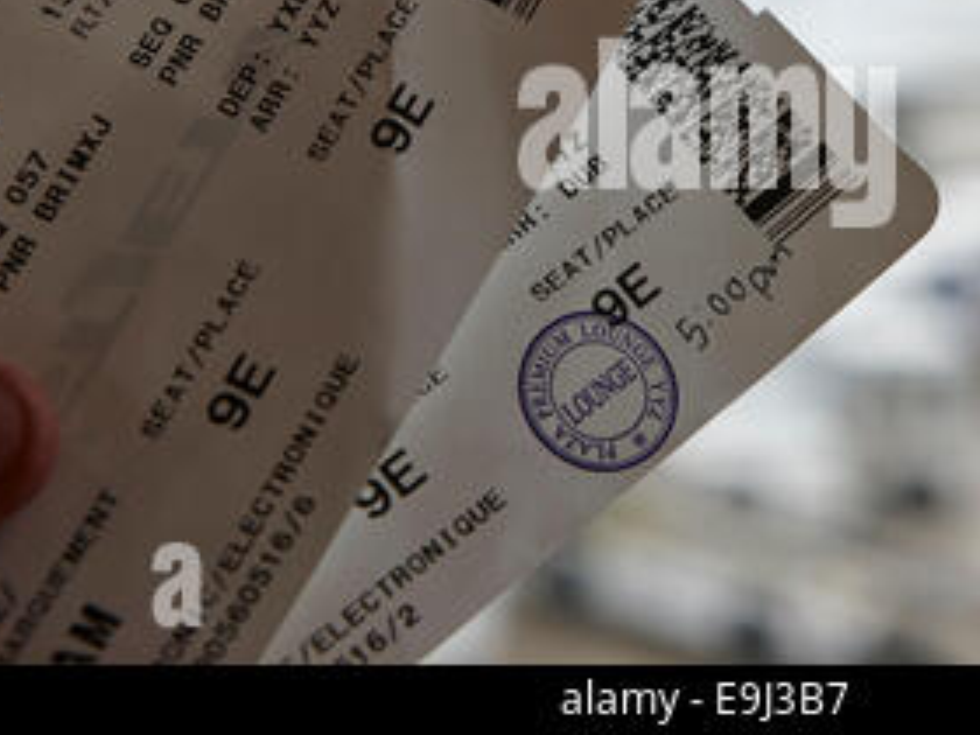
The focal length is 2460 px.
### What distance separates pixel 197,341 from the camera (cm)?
32.8 centimeters

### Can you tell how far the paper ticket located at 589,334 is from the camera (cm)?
34.6 centimeters

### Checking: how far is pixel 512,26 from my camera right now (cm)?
32.7 centimeters

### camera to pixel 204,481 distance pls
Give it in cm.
32.6 centimeters

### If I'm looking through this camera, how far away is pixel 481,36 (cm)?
32.8 centimeters

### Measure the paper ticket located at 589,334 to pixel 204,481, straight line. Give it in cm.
5.7 centimeters

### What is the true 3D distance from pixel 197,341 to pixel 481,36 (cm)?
5.5 centimeters

